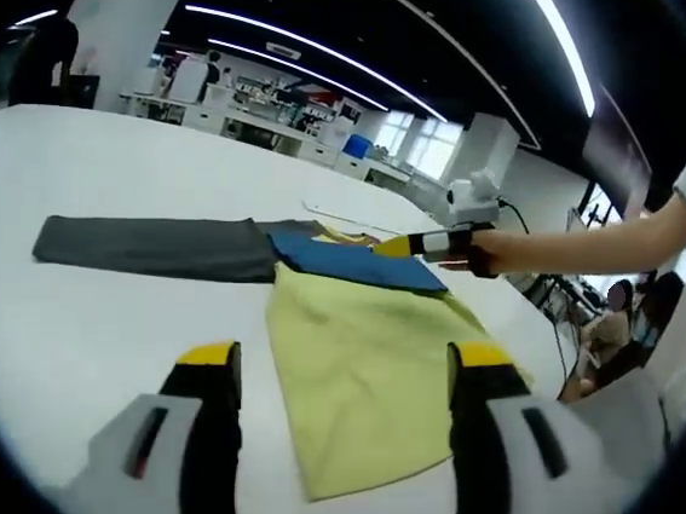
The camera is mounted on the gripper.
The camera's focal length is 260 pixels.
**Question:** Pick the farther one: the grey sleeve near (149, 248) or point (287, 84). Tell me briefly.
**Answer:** Point (287, 84), I'd say.

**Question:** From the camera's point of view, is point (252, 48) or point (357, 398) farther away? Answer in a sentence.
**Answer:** Point (252, 48) is the farther one.

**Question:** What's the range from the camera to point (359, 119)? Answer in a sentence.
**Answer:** The camera is 6.05 m from point (359, 119).

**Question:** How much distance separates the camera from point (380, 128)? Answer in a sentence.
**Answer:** The camera is 5.92 m from point (380, 128).

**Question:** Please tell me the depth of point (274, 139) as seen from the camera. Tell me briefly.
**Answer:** Close to 3.13 m.

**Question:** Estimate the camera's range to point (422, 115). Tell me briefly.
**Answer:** Depth: 5.52 m.

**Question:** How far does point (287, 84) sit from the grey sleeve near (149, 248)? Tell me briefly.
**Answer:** ~6.64 m

